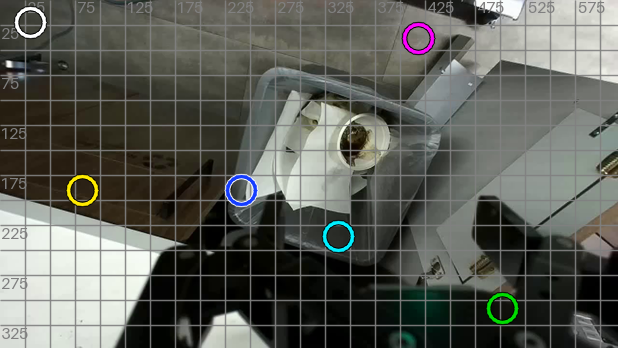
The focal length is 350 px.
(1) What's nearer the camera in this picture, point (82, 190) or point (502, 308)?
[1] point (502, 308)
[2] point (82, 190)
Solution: 1
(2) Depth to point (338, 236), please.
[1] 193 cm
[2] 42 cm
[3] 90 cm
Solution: 3
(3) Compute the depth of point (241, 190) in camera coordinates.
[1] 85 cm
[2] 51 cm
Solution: 1
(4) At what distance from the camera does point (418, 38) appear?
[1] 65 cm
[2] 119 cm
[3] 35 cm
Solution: 2
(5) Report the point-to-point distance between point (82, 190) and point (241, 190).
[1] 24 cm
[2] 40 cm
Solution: 2
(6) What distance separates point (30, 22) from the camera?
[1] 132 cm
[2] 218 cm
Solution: 1
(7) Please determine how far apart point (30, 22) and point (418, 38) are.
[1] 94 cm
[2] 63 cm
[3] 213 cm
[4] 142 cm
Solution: 4
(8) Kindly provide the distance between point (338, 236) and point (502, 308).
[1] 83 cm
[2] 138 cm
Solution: 1
